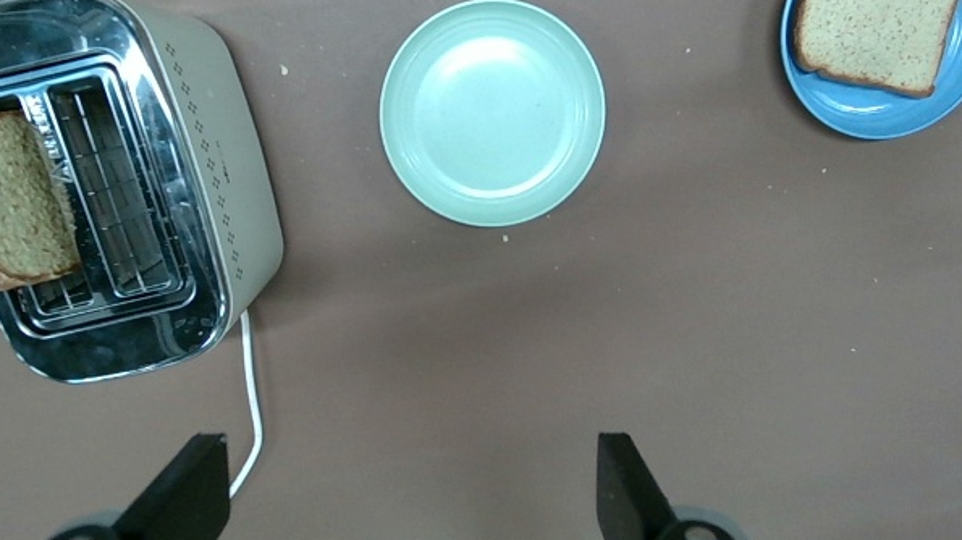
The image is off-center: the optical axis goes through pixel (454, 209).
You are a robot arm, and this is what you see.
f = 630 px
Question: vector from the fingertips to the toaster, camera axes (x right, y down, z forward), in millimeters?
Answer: (-190, -136, 217)

